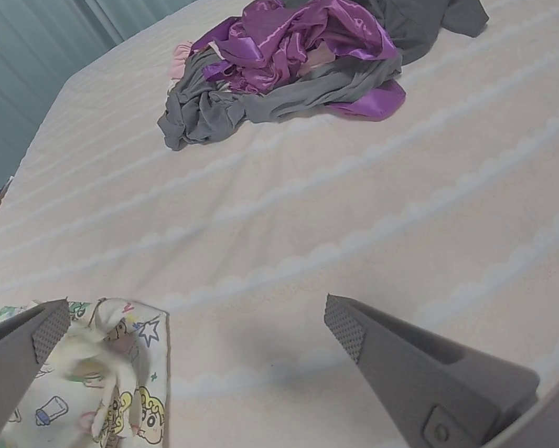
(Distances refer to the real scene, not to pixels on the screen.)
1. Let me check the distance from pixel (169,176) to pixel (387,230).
26.1 centimetres
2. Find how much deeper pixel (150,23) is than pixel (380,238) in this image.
82.8 centimetres
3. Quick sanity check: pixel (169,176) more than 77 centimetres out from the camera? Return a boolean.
False
